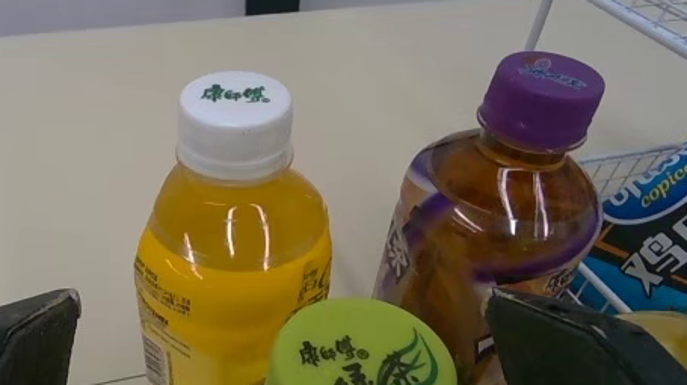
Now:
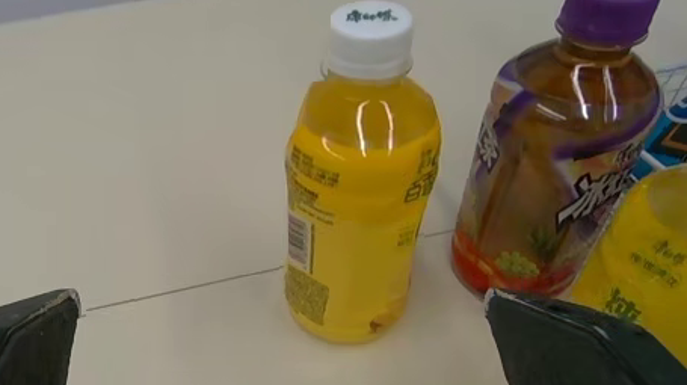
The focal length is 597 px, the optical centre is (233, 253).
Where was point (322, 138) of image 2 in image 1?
[168, 252]
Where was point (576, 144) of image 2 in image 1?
[499, 265]
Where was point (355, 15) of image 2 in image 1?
[215, 92]
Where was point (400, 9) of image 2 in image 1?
[276, 88]
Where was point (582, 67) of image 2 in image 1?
[508, 171]
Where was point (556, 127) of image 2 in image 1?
[476, 242]
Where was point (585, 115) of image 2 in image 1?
[511, 231]
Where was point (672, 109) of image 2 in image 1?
[604, 206]
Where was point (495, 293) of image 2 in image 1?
on the gripper
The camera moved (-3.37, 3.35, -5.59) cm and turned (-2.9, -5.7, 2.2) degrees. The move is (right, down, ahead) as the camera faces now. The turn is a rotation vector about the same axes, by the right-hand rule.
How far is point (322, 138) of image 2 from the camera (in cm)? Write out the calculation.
In image 1: (168, 252)
Lens distortion: small
With the camera's turn undone = (168, 252) rotated by (2.9, 5.7, -2.2) degrees = (227, 223)
Parallax in x = 227 - 322 = -95 px
Pixels from centre = 227 - 233 = -6 px
Depth = (focal length · move right - pixels from centre · move ahead) / parallax = (597 · (-3.37) - (-6) · (-5.59)) / (-95) = (-2011.89 - 33.54) / (-95) = -2045.43 / (-95) = 21.5 cm
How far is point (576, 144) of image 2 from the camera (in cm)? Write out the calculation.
In image 1: (499, 265)
Lens distortion: small
With the camera's turn undone = (499, 265) rotated by (2.9, 5.7, -2.2) degrees = (574, 223)
Parallax in y = 223 - 144 = 79 px
Pixels from centre = 223 - 253 = -30 px
Depth = (focal length · move down - pixels from centre · move ahead) / parallax = (597 · 3.35 - (-30) · (-5.59)) / 79 = (1999.95 - 167.7) / 79 = 1832.25 / 79 = 23.2 cm
